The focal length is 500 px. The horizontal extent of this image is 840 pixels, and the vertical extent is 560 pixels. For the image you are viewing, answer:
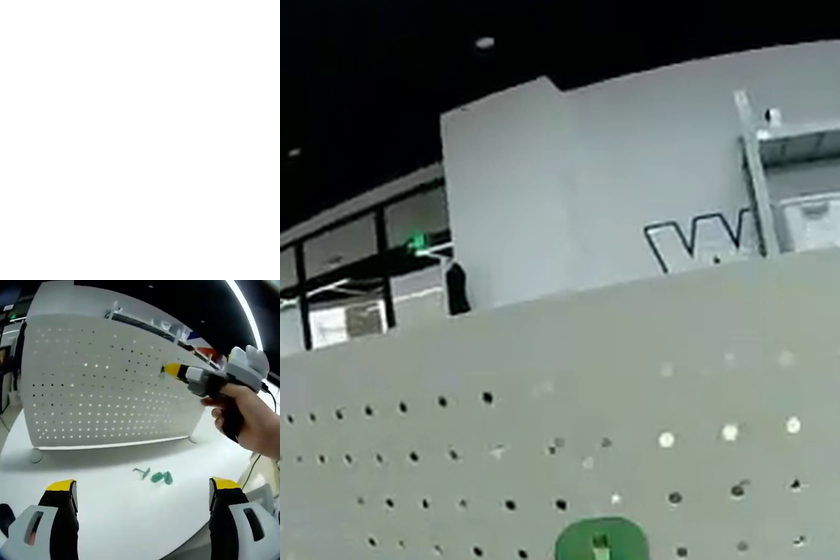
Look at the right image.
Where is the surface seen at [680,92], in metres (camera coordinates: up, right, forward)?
(1.107, 0.677, 2.705)

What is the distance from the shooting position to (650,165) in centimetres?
271.8

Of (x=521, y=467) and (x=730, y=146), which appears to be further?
(x=730, y=146)

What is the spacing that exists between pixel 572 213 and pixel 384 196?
6.538 ft

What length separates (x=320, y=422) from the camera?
0.857 feet

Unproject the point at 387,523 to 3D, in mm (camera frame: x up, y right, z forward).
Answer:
(-132, -100, 242)

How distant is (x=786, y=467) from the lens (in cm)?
16.8

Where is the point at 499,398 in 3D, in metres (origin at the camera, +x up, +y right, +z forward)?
(-0.052, -0.027, 0.215)

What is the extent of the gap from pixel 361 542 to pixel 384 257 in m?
3.993

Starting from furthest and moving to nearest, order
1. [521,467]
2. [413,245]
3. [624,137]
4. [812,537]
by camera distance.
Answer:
[413,245]
[624,137]
[521,467]
[812,537]

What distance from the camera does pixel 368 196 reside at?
4.050 m

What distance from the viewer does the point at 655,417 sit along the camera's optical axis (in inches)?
7.44

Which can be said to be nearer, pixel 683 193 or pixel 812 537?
pixel 812 537

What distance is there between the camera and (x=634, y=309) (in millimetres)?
194

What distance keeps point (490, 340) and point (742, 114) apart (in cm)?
207.8

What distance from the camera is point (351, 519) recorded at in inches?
9.96

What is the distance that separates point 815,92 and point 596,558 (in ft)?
9.766

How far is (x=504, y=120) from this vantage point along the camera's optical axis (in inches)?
114.43

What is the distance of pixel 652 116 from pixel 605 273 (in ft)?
3.157

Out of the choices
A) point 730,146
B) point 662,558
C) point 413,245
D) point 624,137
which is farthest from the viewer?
point 413,245

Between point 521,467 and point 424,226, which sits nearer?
point 521,467

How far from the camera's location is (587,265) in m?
2.767

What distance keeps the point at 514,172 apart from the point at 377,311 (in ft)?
6.288
